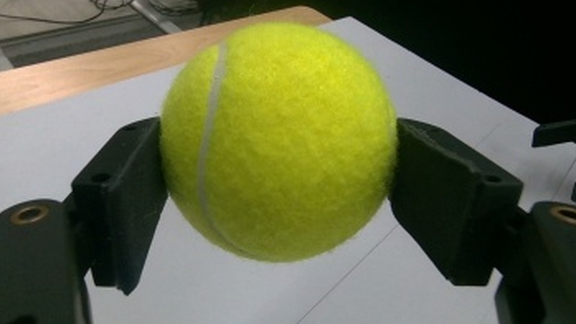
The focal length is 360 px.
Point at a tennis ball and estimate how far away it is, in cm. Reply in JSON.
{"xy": [279, 138], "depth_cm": 8.4}
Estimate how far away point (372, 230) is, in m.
0.311
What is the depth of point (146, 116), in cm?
35.5
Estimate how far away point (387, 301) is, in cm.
26.7
